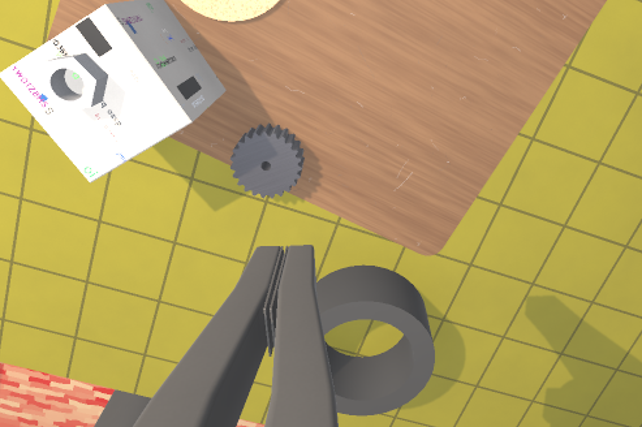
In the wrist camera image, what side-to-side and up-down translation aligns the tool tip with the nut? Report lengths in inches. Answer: 5.1 in left / 1.2 in up
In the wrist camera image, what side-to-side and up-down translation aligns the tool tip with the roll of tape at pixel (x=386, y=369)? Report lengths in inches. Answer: 1.6 in right / 8.8 in down
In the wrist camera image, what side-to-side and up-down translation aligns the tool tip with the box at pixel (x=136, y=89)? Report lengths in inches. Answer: 3.8 in left / 1.1 in up
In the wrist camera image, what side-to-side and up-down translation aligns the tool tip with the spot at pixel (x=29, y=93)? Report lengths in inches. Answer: 5.9 in left / 1.0 in up
